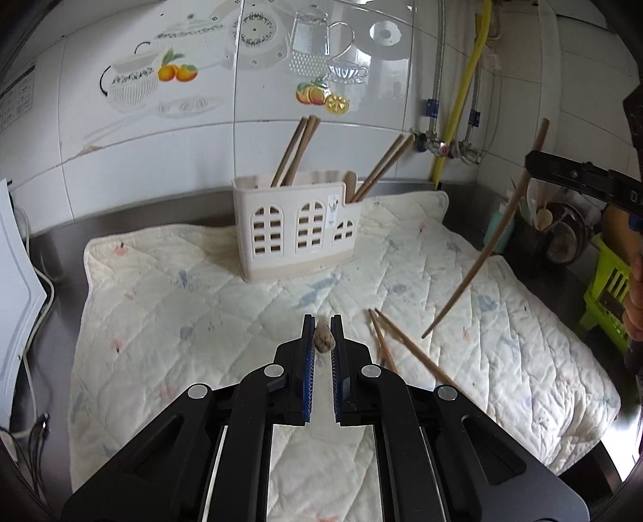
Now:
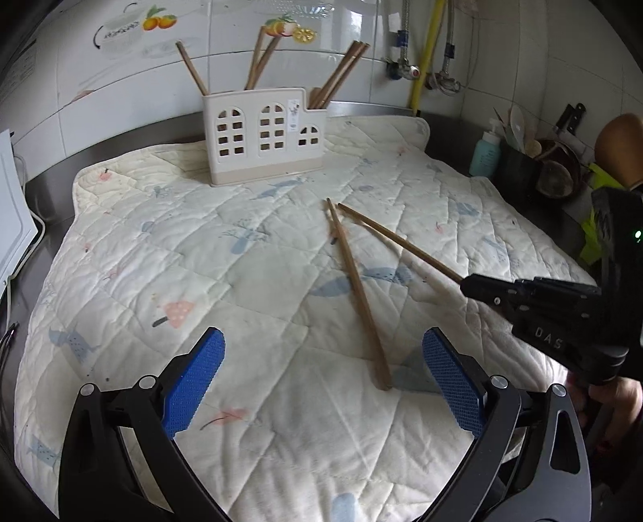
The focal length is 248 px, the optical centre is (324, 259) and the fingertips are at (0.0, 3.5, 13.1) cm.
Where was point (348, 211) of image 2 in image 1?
[389, 325]
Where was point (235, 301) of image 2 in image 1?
[309, 434]
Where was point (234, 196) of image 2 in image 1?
[273, 299]
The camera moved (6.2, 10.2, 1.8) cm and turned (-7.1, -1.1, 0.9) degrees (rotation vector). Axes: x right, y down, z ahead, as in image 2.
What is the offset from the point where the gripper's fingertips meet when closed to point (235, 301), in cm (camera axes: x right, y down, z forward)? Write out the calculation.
Same point in image 1: (309, 434)
Lens distortion: too large to triangulate
Depth: about 18.3 cm
Right of the camera: about -6.9 cm
Down from the camera: about 3.2 cm
From the fingertips = (right, down, depth) - fingertips = (-6.9, 3.2, 18.3) - (0.0, 3.5, 13.1) = (-6.9, -0.3, 5.2) cm
If I closed now, would that point be between the fingertips? no
